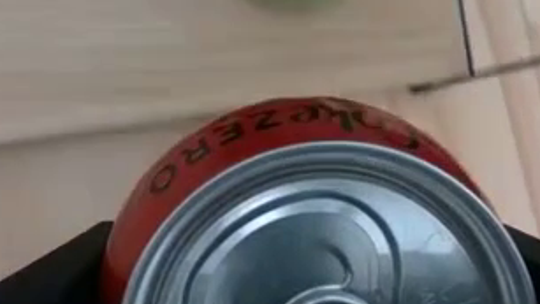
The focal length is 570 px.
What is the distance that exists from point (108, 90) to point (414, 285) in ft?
0.538

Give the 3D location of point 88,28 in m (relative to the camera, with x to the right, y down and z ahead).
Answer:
(-0.068, -0.046, 0.212)

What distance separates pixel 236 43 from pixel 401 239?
155 millimetres

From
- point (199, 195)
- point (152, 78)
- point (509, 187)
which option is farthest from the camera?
point (509, 187)

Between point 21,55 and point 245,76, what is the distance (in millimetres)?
84

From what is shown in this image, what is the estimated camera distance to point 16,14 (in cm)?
20.9

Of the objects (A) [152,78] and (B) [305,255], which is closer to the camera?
(B) [305,255]

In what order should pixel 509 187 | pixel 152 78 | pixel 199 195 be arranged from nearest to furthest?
pixel 199 195 → pixel 152 78 → pixel 509 187

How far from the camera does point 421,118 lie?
0.271 m

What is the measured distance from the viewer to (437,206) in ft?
0.250

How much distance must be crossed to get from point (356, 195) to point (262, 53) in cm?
15.2

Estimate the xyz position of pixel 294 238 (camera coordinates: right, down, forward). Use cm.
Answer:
(0.3, 1.1, 7.4)

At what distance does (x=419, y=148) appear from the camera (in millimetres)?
79

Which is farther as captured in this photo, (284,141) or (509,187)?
(509,187)

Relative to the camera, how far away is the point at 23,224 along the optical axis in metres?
0.250

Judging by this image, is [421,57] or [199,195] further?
[421,57]

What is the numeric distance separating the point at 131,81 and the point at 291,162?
0.506 ft

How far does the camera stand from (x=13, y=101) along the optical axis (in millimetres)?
209

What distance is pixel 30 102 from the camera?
210 mm

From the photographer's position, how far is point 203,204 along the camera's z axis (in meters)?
0.072

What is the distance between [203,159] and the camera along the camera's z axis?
0.079m

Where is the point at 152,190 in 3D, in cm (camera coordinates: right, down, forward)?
(-1.7, 0.6, 8.3)

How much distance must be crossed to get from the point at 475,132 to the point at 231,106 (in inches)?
4.99
